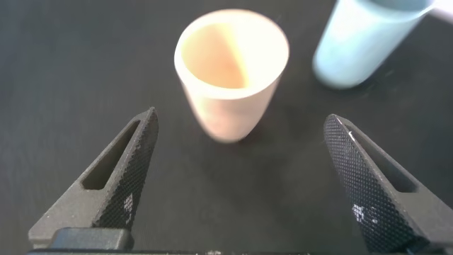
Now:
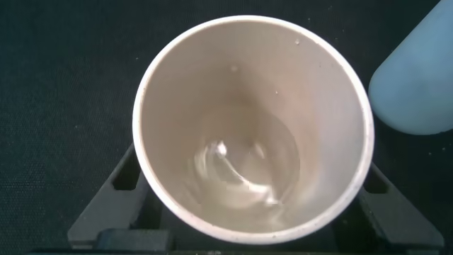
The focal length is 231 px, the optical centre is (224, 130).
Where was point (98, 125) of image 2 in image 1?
[136, 83]
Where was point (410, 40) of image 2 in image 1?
[329, 21]
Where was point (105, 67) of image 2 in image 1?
[138, 48]
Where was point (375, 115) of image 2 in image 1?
[319, 74]
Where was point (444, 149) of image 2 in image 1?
[362, 94]
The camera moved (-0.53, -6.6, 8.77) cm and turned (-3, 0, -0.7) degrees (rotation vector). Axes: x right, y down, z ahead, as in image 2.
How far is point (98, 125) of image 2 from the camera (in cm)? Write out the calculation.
Same point in image 1: (136, 83)
Lens distortion: small
With the camera's turn undone = (136, 83) rotated by (3, 0, 0.7) degrees = (136, 69)
Disparity in y = 69 − 125 = -56 px
Pixels from centre = 69 − 130 = -61 px
Depth = (focal length × move down − pixels from centre × move ahead) / disparity = (231 × (-6.6) − (-61) × 8.77) / (-56) = (-1524.6 − (-534.97)) / (-56) = -989.63 / (-56) = 17.7 cm
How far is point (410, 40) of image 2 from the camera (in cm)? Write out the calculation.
Same point in image 1: (329, 21)
Lens distortion: small
With the camera's turn undone = (329, 21) rotated by (3, 0, 0.7) degrees = (333, 7)
Disparity in x = 333 − 410 = -77 px
Pixels from centre = 333 − 224 = 109 px
Depth = (focal length × move right − pixels from centre × move ahead) / disparity = (231 × (-0.53) − 109 × 8.77) / (-77) = (-122.43 − 955.93) / (-77) = -1078.36 / (-77) = 14.0 cm
